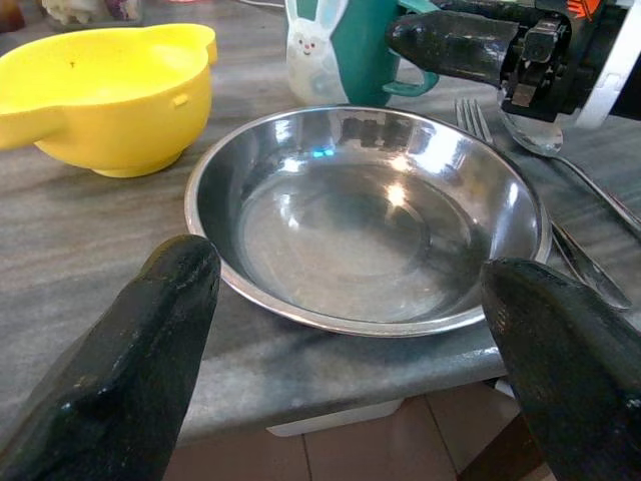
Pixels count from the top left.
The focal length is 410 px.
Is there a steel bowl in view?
Yes.
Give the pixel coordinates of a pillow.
No pillow in this image.
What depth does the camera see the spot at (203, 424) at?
About 5.6 inches.
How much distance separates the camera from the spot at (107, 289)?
About 7.0 inches.
